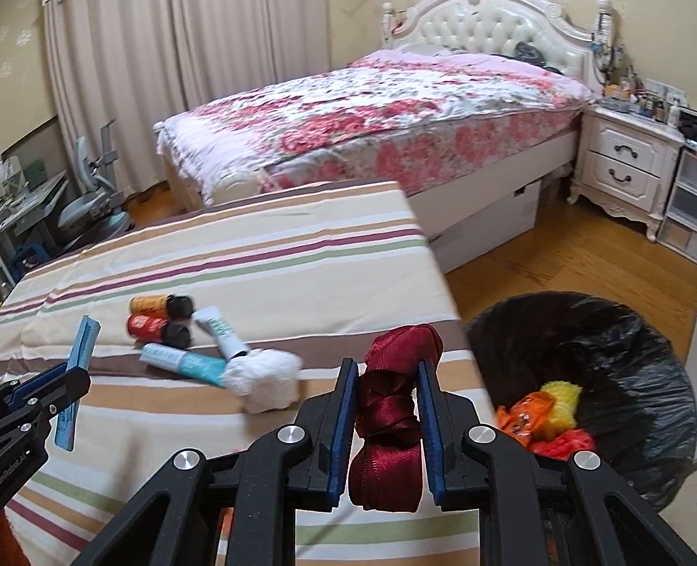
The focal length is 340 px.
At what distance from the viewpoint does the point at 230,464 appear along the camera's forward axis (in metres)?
0.073

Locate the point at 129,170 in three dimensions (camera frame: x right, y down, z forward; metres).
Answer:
(-1.836, -0.913, 2.320)

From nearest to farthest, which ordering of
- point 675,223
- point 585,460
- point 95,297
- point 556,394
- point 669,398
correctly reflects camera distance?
point 585,460
point 669,398
point 556,394
point 95,297
point 675,223

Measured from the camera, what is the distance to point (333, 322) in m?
0.262

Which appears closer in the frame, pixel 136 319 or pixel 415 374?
pixel 415 374

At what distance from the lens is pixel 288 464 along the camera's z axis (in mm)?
73

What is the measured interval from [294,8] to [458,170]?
8.728 ft

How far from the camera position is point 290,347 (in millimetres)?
251

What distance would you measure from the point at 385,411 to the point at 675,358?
353 millimetres

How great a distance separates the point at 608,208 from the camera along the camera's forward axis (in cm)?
134.2

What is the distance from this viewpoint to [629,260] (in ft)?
3.724

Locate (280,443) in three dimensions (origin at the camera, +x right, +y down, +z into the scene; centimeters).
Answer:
(-1.7, 3.9, 7.7)

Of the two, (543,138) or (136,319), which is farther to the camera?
(543,138)

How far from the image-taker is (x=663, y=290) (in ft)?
3.178

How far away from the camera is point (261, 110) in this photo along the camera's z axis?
3.383ft

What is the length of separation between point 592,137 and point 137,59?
3097mm

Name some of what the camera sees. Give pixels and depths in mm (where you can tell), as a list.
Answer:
- packet (80, 355)
- black bag (639, 371): 263 mm

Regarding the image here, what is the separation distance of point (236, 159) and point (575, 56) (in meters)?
1.949
